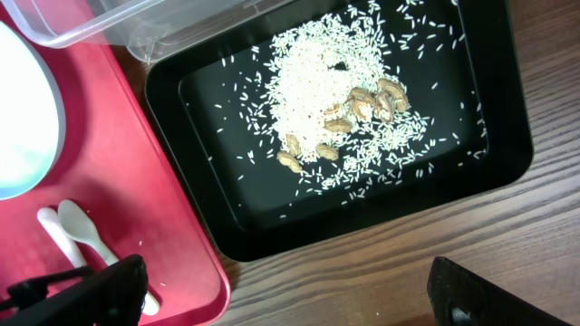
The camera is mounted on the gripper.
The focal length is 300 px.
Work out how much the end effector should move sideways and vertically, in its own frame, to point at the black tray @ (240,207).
4.8 cm to the left, 9.2 cm down.
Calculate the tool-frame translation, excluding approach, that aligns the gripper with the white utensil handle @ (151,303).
15.2 cm to the left, 20.8 cm down.
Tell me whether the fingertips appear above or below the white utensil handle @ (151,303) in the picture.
Above.
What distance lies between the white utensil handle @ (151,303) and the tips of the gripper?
Roughly 30.3 cm.
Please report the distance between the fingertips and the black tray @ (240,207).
Roughly 20.5 cm.
